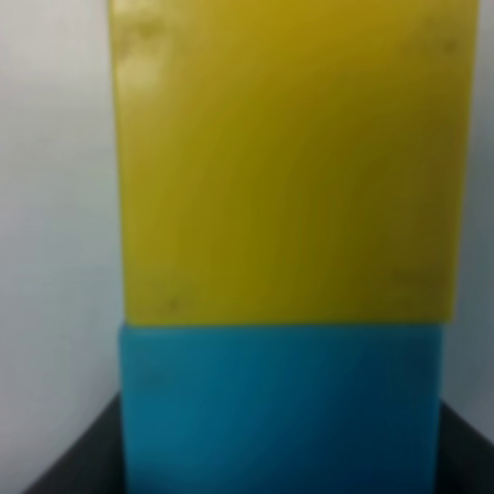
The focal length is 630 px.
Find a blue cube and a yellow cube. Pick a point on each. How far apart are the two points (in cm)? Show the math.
Blue cube: at (283, 406), depth ≈ 8.8 cm
Yellow cube: at (287, 153), depth ≈ 8.1 cm
Difference across the image ≈ 3.4 cm
Depth difference = 8.8 - 8.1 = 0.7 cm
Distance = √(difference across the image² + depth difference²) = √(3.4² + 0.7²) = 3.5 cm
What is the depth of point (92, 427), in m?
0.098
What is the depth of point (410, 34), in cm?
7.7
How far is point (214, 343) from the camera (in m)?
0.087
